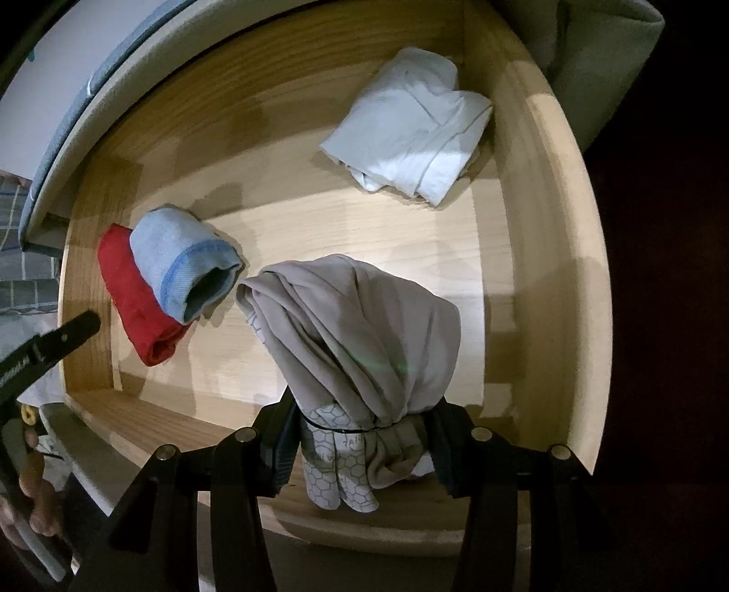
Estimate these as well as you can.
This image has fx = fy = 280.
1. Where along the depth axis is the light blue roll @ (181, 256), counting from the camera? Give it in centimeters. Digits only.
14.9
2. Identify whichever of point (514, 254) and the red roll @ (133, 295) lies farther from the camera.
red roll @ (133, 295)
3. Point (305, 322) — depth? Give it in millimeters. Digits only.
83
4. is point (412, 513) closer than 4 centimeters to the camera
Nope.
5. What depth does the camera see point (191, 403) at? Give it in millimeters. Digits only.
183
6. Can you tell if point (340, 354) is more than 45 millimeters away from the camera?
Yep.
